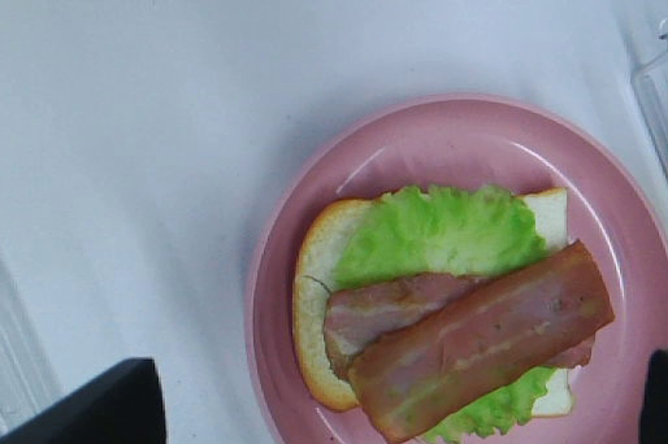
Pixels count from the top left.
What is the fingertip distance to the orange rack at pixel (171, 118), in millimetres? not in the image
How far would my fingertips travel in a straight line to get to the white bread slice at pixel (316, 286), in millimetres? 164 mm
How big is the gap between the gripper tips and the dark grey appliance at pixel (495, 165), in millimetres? no dark grey appliance visible
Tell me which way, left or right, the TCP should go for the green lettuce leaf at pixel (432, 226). right
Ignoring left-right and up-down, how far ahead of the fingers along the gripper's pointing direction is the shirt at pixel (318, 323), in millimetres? not in frame
